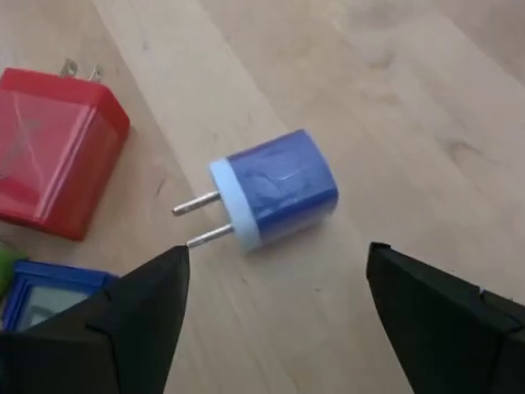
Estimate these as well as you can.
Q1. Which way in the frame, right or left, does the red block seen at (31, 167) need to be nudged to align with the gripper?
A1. right

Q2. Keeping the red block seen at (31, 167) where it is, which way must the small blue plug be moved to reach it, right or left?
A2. left

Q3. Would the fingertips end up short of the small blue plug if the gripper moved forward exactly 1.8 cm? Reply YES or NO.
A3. NO

